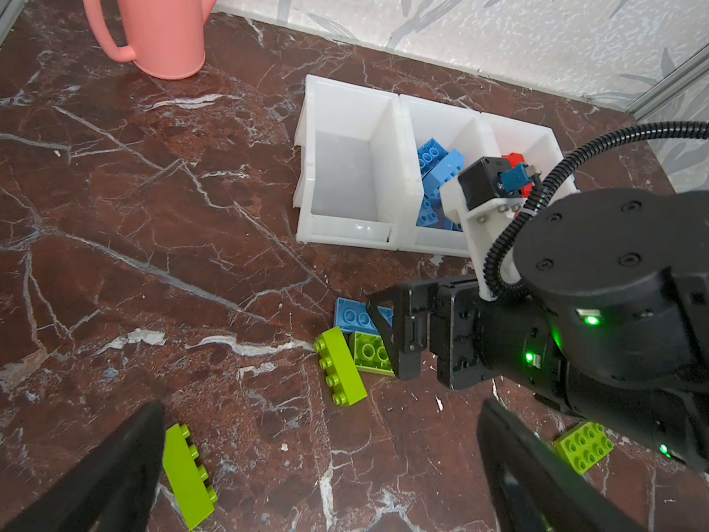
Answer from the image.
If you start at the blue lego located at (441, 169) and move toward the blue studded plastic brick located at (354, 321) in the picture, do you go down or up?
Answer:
down
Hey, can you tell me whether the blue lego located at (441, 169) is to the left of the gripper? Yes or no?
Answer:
no
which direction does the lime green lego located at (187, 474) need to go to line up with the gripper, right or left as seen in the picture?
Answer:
right
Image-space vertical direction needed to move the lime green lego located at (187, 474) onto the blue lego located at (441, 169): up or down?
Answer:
up
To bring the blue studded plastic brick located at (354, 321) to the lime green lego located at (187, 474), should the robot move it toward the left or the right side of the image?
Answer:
left
